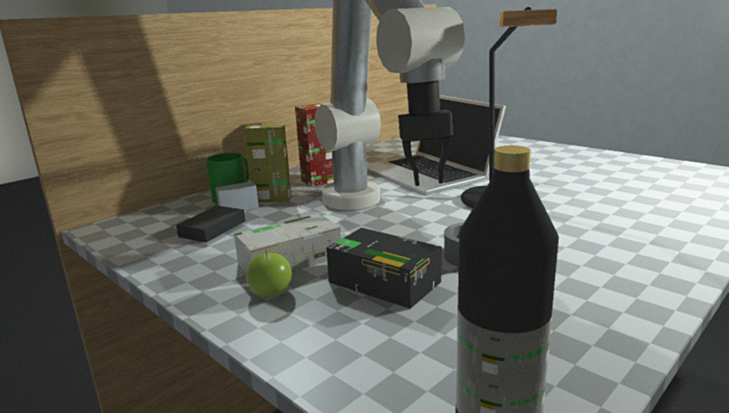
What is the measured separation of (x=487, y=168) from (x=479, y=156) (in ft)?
0.146

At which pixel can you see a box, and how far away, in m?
(289, 241), 0.922 m

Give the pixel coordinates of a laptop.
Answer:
(461, 157)

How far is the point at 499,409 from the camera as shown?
499 millimetres

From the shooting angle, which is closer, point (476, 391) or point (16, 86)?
point (476, 391)

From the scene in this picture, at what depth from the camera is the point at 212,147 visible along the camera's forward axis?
4.581 feet

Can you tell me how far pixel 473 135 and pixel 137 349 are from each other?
3.432 ft

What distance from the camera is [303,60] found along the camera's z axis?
60.96 inches

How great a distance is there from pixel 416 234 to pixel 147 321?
2.516ft

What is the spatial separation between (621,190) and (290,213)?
78.9cm

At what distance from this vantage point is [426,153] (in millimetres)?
1587

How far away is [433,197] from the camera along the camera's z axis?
128.2 centimetres

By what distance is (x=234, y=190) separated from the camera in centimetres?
122.7

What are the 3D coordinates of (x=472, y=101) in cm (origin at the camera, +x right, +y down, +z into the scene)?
(29.4, -28.5, 144.4)

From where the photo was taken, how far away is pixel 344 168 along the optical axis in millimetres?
1212

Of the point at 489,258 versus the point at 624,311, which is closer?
the point at 489,258

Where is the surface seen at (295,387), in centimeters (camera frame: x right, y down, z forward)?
(-8.5, 22.2, 64.8)

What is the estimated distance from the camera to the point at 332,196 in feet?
4.002
